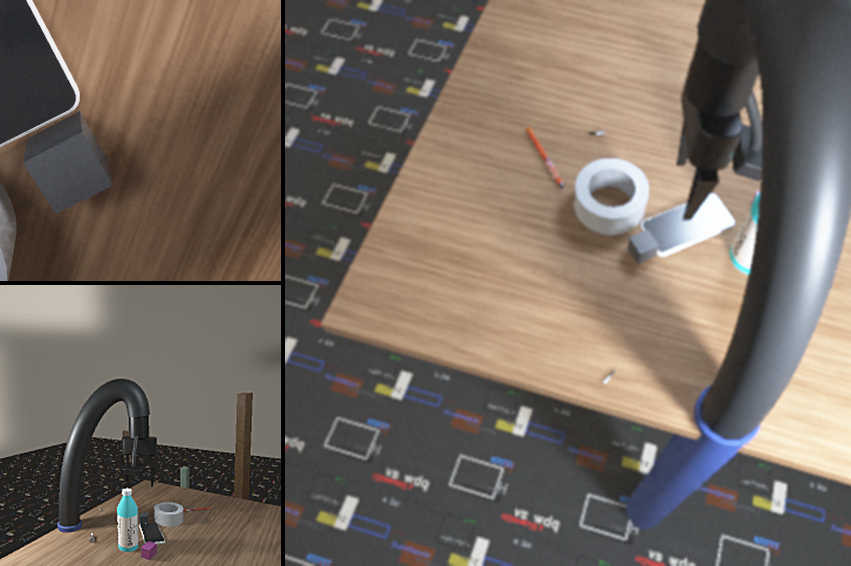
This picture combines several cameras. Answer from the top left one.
Question: Which is farther from the spot the photo was taken from, the block at (67, 163) or the spot at pixel (171, 175)?
Answer: The spot at pixel (171, 175)

Question: Which is at less depth: the spot at pixel (147, 62) or the spot at pixel (244, 246)?
Answer: The spot at pixel (147, 62)

Question: So is the spot at pixel (216, 149) further from the camera than 0.6 meters, would you say?
Answer: No

Question: Quick check: how far is the block at (67, 163) from the spot at pixel (216, 149)?
Answer: About 0.091 meters

Question: How far away from the viewer does the spot at pixel (266, 124) sit?
Answer: About 0.263 meters

Question: does the camera sit more than 0.6 meters from the spot at pixel (226, 107)
Answer: No

Question: So how far away from us is the spot at pixel (234, 92) in this picture?
Answer: About 0.253 meters

Question: Measure the straight-line distance from the spot at pixel (266, 124) to the spot at pixel (147, 62).
Answer: About 0.077 meters

